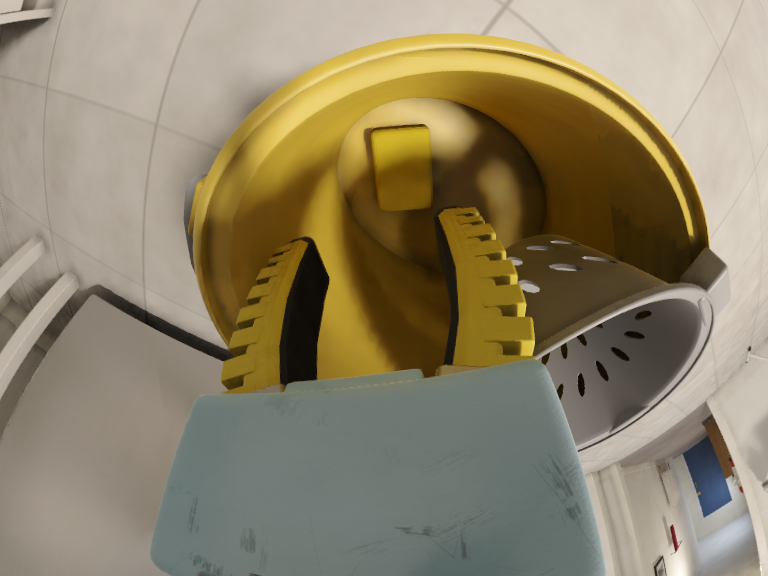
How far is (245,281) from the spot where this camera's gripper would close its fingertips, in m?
0.072

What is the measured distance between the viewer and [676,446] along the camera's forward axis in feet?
7.565

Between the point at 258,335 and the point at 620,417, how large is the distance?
307 mm

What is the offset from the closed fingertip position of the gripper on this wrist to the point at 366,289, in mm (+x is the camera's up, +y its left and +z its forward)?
(-19, 16, 178)

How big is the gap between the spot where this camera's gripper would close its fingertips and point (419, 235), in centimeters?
26.6

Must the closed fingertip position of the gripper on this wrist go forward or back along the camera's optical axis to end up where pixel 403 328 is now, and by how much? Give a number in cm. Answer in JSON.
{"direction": "forward", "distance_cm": 18.0}

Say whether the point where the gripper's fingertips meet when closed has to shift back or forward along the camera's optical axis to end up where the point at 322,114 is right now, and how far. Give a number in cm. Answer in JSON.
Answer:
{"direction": "back", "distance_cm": 4.0}

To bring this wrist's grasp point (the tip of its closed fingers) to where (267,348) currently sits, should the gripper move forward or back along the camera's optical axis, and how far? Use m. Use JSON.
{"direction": "back", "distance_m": 0.057}

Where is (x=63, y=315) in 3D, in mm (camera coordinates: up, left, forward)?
(-86, 1002, 524)

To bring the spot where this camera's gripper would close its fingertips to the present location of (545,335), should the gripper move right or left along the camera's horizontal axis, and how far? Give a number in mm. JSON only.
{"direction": "right", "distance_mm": 77}

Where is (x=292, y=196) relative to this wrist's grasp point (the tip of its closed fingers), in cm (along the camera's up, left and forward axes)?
(4.8, 6.2, 5.6)

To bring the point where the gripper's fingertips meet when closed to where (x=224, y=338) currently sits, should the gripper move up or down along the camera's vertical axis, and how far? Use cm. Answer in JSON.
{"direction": "down", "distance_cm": 4.3}

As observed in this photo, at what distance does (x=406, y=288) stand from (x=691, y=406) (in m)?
2.372

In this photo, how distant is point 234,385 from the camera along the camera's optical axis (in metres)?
0.077

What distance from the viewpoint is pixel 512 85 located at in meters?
0.098

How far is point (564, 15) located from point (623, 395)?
43.0 centimetres

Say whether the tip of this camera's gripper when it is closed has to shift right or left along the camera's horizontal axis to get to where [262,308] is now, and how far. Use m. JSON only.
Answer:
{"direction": "left", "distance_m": 0.040}

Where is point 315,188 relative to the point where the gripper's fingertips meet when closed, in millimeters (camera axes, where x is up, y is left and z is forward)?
(74, 60, 116)

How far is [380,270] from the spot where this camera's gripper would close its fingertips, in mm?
222

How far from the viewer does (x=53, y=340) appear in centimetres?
57.7
